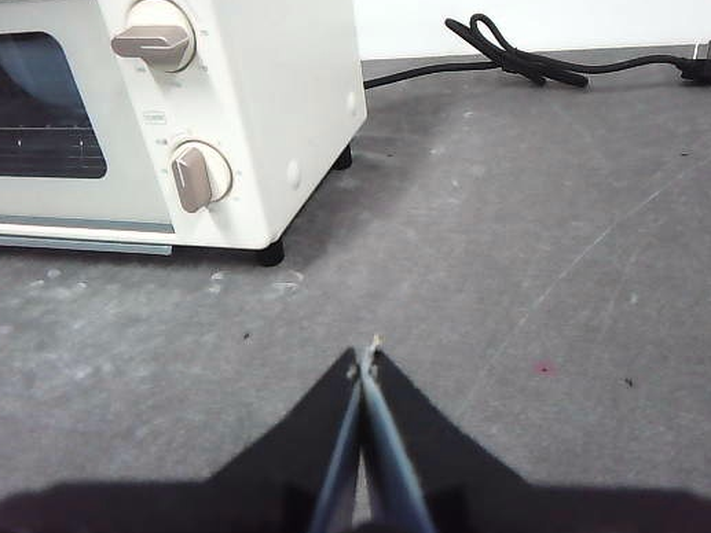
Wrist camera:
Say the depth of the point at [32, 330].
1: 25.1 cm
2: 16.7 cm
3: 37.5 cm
3
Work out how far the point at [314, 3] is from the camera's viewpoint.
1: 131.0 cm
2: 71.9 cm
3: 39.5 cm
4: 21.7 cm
3
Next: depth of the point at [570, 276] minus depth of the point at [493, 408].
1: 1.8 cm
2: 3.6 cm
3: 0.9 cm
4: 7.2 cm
4
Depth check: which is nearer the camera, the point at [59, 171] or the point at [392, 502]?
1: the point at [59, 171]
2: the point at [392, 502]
2
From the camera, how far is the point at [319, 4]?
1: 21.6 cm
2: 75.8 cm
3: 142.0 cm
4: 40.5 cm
4
